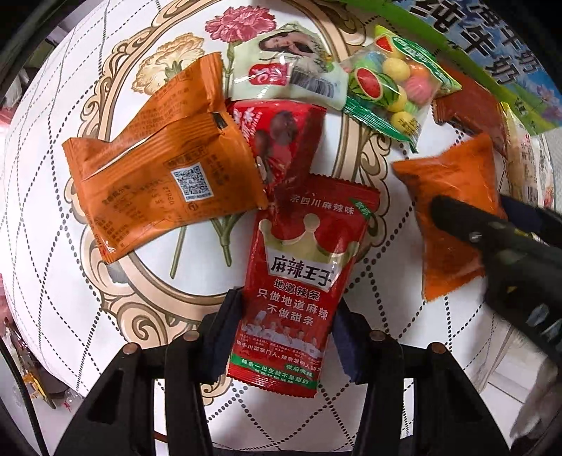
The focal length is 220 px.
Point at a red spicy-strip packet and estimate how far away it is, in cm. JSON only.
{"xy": [305, 244], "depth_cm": 8.8}
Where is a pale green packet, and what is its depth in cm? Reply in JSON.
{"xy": [287, 62], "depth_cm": 7.5}
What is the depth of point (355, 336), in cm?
7.3
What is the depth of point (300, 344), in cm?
8.8
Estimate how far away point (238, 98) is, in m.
0.079
